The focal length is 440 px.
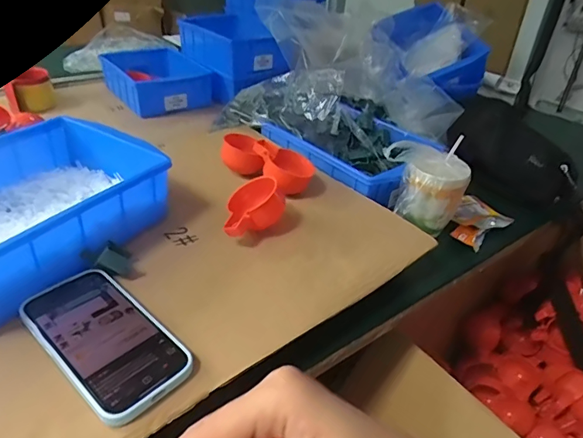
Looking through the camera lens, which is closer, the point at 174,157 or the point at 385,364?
the point at 385,364

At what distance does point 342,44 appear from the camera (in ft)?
3.297

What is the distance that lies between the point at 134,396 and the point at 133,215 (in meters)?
0.192

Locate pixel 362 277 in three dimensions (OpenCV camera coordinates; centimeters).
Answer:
(7.2, 6.0, 45.7)

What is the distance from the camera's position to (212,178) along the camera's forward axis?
60.6 centimetres

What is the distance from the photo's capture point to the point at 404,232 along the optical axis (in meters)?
0.514

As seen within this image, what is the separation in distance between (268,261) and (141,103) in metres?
0.562

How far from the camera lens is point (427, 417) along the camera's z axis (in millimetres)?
509

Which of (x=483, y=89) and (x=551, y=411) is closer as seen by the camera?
(x=551, y=411)

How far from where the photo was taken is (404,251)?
1.598 ft

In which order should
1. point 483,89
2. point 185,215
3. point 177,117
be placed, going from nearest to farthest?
point 185,215
point 177,117
point 483,89

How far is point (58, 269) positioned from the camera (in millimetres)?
393

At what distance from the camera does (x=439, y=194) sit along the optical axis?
1.767ft

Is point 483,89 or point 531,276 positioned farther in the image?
point 483,89

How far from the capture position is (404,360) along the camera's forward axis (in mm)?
523

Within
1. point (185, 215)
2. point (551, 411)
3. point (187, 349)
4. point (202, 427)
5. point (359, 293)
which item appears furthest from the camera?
point (551, 411)

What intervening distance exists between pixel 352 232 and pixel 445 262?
14.4cm

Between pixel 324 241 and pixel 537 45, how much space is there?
0.626m

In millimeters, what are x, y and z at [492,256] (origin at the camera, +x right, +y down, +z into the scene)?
(264, 49, 584)

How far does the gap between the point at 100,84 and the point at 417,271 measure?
2.745 ft

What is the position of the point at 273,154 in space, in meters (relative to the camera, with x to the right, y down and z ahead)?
(-0.024, -0.083, 0.571)

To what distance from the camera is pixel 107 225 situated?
42.3 cm

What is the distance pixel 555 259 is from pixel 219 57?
2.363ft
